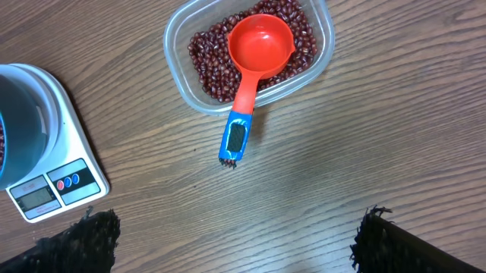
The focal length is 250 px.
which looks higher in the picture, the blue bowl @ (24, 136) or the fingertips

the blue bowl @ (24, 136)

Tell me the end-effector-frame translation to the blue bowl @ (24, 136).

left by 248 millimeters, down by 46 millimeters and forward by 179 millimeters

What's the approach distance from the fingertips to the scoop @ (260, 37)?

216 millimeters

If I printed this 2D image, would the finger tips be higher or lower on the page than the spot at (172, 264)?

higher

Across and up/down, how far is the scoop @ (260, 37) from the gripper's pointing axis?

right by 20 millimeters and up by 57 millimeters

